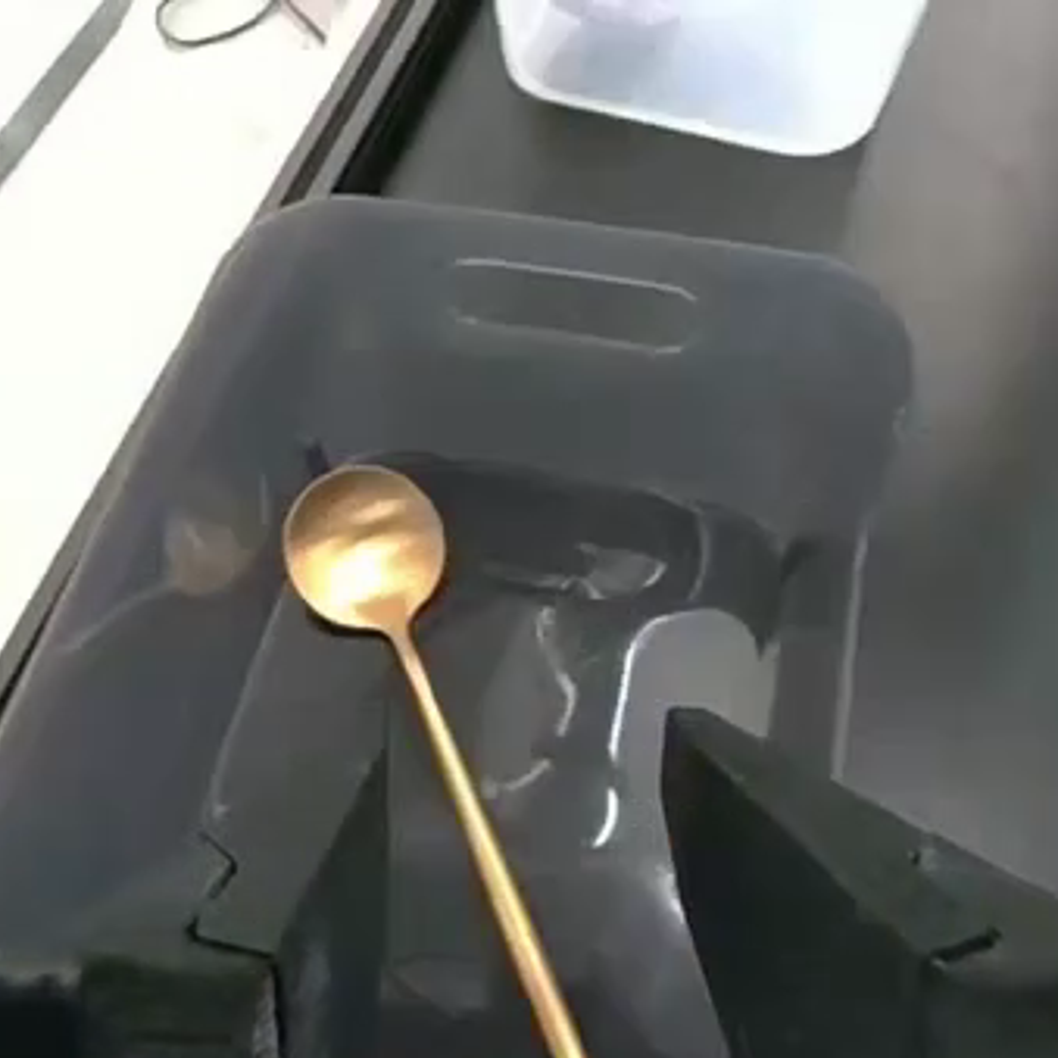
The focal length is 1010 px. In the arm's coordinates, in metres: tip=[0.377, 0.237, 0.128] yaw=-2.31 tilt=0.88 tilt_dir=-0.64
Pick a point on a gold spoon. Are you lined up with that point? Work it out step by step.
Gold spoon: pixel (363, 529)
Going straight down, the gripper lands at: (560, 941)
Gap right in the picture ≈ -0.041 m
Gap up in the picture ≈ 0.093 m
Picture right, in the arm's axes = (cos(yaw), sin(yaw)) = (cos(-2.31), sin(-2.31)) = (-0.674, -0.739)
Picture up, in the arm's axes = (-sin(yaw), cos(yaw)) = (0.739, -0.674)
Move = gap right × picture right + gap up × picture up = -0.041 × (-0.674, -0.739) + 0.093 × (0.739, -0.674) = (0.096, -0.032) m
New position = tip + move = (0.377, 0.237) + (0.096, -0.032) = (0.473, 0.205) m
Distance to move = √(0.096² + (-0.032)²) = 0.101 m
Lined up (within 0.02 m)? 0.101 ≥ 0.02, so no
